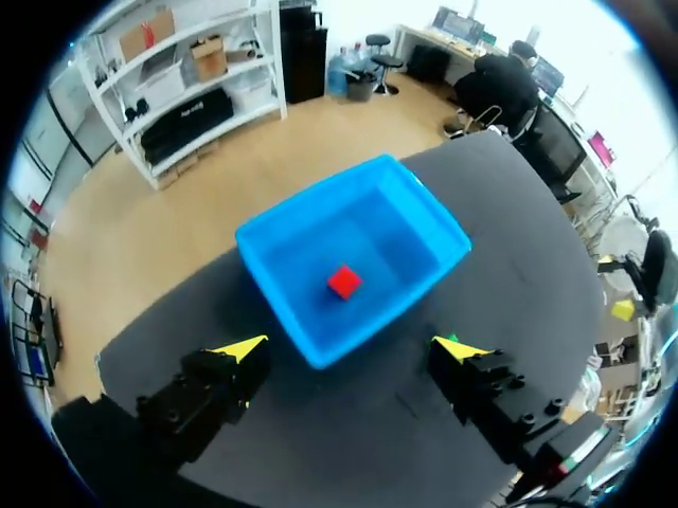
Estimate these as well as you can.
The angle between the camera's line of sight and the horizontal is 68 deg.
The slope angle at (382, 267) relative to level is 0 deg.
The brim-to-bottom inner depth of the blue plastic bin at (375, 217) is 71 millimeters.
